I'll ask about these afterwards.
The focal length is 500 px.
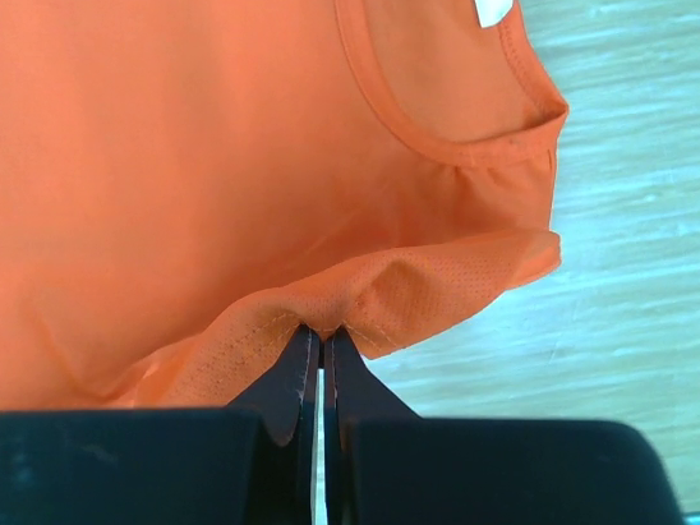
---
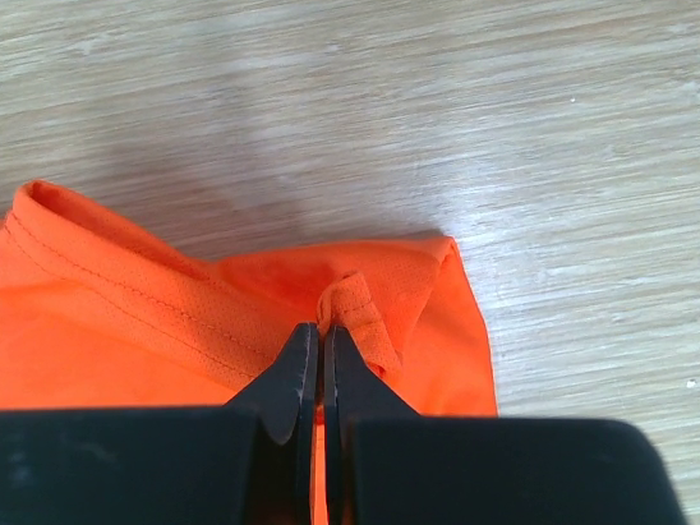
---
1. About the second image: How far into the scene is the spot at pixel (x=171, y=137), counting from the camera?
About 8.4 in.
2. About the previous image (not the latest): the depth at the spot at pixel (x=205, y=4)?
About 9.7 in.
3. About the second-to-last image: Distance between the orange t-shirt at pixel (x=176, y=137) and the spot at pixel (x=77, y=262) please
About 3.6 in.
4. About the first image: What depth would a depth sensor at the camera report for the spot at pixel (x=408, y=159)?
About 10.5 in.
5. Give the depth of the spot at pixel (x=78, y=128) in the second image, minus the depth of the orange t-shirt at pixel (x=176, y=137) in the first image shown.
-2.0 in.
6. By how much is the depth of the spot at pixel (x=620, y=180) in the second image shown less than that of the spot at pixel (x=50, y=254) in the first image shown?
1.8 in.
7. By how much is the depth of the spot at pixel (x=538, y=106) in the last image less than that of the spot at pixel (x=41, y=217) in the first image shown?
1.9 in.
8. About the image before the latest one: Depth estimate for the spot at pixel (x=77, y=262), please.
About 10.8 in.
